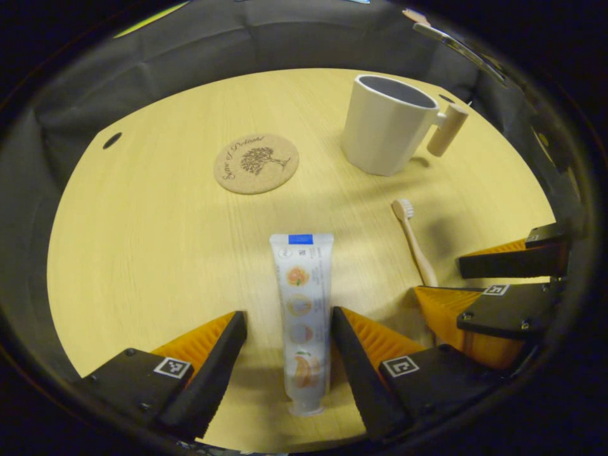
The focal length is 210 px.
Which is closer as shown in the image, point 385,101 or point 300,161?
point 385,101

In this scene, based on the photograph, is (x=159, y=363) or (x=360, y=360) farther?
(x=360, y=360)

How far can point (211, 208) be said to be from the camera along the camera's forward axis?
0.204m

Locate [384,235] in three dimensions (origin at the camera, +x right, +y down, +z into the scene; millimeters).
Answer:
(83, 9, 199)

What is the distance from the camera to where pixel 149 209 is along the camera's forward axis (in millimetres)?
199

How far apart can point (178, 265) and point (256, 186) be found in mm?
128

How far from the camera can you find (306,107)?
0.971ft

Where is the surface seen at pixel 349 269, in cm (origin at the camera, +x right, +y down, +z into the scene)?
(4.4, 4.4, 18.3)

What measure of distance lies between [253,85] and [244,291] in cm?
47.7

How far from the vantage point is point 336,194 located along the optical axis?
0.713 feet

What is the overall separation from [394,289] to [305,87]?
1.477 feet

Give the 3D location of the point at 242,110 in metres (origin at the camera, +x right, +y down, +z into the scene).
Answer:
(-0.104, -0.239, 0.291)

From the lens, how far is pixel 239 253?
0.185 meters

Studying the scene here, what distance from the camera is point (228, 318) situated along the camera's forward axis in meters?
0.133

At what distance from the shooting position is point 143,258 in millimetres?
173

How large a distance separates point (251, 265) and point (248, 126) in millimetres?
237

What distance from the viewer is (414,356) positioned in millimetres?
67

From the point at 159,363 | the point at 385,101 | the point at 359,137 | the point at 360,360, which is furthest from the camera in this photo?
the point at 359,137

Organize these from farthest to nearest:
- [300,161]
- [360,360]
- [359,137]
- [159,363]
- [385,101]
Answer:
[300,161]
[359,137]
[385,101]
[360,360]
[159,363]

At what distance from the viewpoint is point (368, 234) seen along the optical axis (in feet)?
0.652

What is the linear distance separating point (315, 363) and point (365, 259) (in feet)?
0.383

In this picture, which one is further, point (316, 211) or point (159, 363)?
point (316, 211)

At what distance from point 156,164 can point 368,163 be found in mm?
297
